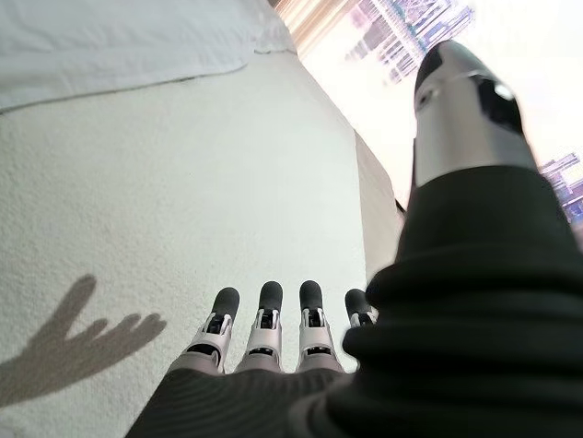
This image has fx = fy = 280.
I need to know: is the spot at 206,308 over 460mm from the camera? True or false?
False
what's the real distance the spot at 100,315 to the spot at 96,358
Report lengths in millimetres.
41
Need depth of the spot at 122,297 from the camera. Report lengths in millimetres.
286
